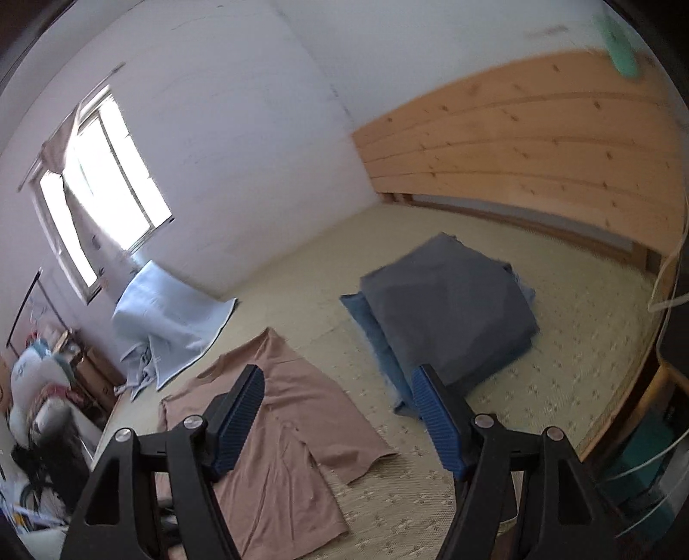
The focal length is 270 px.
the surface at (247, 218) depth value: 1.4m
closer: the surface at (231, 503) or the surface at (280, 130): the surface at (231, 503)
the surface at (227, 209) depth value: 1.3m
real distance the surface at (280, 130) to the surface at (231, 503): 1.6m
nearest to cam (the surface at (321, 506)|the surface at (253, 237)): the surface at (321, 506)
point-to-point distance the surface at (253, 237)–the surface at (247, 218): 0.1m
